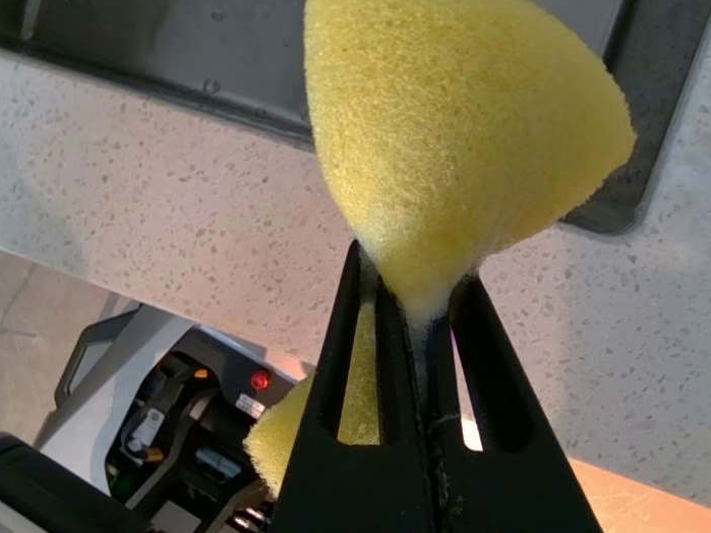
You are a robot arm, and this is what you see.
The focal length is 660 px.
> Find out if the surface at x=140, y=394 is farther than 3 m from the camera
no
> Find out if the surface at x=191, y=28 is farther than 1 m from the camera
no
> Find out if the surface at x=97, y=511 is farther than 1 m from the camera
no
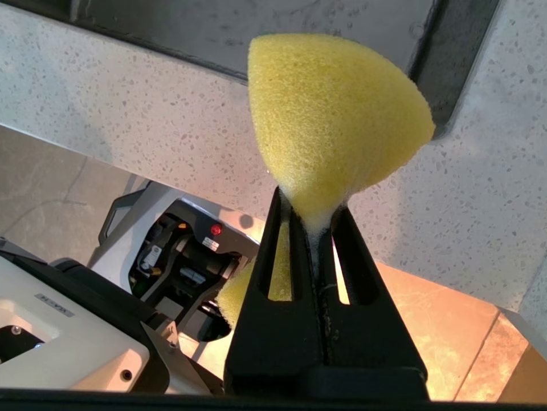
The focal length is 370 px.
> Find out if the surface at x=35, y=183 is farther than 3.1 m from the camera
no
> Find out if the surface at x=169, y=41 is farther than 0.2 m from the camera
yes
> Find out if the surface at x=440, y=201 is farther than 0.4 m from the camera
no
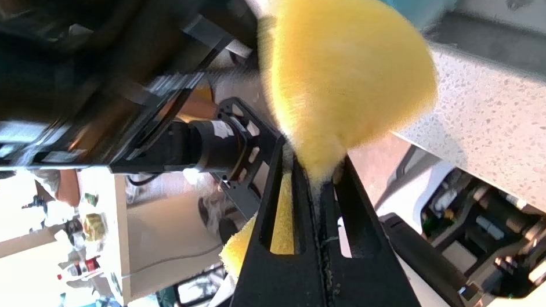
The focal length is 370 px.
> Find out if the surface at x=478, y=119 is farther than 0.15 m from the camera
yes
> Find out if the surface at x=538, y=162 is farther than 0.17 m from the camera
yes
> Find out if the surface at x=430, y=283 is farther than 0.65 m from the camera
no
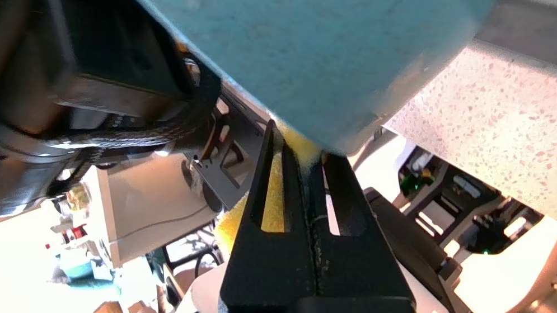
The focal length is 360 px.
> Find out if the surface at x=91, y=284 is farther than 2 m from the camera
yes
> Find out if the surface at x=509, y=71 is farther than 0.1 m from the camera
yes
> Find out if the surface at x=293, y=262 is farther than 0.041 m from the camera
yes
